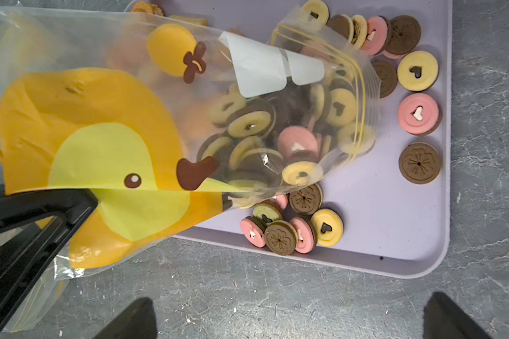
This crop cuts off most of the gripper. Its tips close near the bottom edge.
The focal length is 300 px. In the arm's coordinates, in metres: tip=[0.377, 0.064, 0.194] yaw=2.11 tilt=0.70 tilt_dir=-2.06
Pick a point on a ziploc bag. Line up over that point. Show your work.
Ziploc bag: pixel (177, 117)
Where the gripper would land: (369, 237)
Error right in the image ≈ -0.076 m
Error up in the image ≈ 0.075 m
Image right, in the arm's axes = (cos(yaw), sin(yaw)) = (cos(2.11), sin(2.11)) = (-0.513, 0.858)
Image up, in the arm's axes = (-sin(yaw), cos(yaw)) = (-0.858, -0.513)
Move = error right × image right + error up × image up = -0.076 × (-0.513, 0.858) + 0.075 × (-0.858, -0.513) = (-0.025, -0.104) m
Goal = tip + move = (0.377, 0.064) + (-0.025, -0.104) = (0.352, -0.040) m
Distance to move = √((-0.025)² + (-0.104)²) = 0.107 m
Lined up before moving (within 0.02 m)? 0.107 ≥ 0.02, so no
